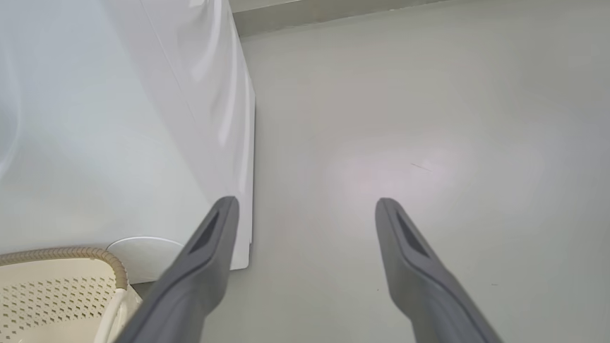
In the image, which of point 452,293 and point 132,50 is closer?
point 452,293

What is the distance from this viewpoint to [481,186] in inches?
21.59

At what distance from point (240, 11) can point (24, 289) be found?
85.6cm

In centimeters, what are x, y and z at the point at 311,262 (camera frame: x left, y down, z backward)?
(-0.6, 13.1, -49.7)

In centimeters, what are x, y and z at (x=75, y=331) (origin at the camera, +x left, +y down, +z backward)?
(33.0, 22.9, -47.3)

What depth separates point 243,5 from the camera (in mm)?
1030

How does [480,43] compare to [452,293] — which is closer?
[452,293]

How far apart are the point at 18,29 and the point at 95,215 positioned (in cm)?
20.4

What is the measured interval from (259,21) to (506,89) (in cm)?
68.8

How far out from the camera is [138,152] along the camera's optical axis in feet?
1.01

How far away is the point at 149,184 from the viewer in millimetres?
337

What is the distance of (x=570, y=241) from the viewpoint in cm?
46.6

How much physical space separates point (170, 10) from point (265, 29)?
0.76 metres

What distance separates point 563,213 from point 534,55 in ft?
1.44

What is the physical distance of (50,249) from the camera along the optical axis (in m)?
0.39

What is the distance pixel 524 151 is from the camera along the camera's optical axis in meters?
0.59

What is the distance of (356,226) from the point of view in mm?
528

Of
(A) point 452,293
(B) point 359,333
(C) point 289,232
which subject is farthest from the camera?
(C) point 289,232

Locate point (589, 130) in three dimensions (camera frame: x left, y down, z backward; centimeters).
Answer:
(-48.9, -7.1, -59.8)

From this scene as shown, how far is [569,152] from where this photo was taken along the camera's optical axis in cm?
57.1

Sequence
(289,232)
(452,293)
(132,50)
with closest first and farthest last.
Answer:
(452,293) < (132,50) < (289,232)

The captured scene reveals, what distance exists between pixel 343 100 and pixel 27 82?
58.4 centimetres

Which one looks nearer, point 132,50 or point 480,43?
point 132,50
